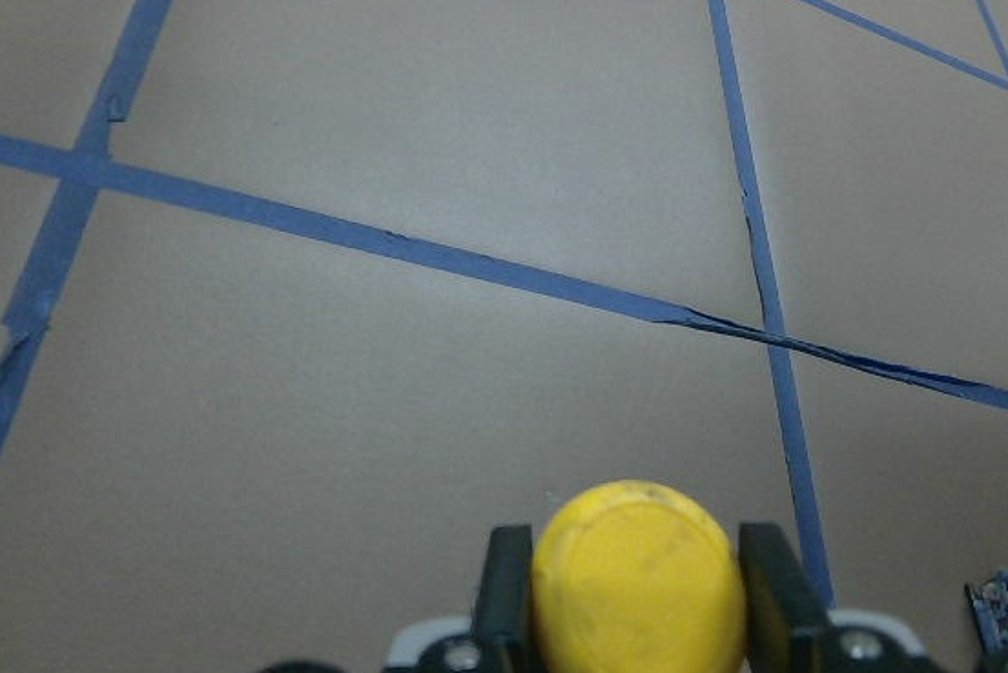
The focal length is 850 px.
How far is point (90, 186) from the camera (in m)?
0.23
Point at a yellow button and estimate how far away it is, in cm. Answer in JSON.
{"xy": [638, 593], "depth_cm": 13.5}
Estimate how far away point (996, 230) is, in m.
0.44
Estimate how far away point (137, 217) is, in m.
0.24
